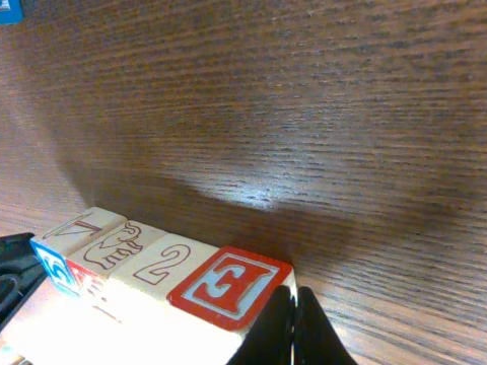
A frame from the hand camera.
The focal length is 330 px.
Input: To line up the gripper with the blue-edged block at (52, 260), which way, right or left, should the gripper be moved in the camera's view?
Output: left
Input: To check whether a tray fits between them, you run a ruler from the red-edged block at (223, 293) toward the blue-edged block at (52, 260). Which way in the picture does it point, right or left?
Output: left
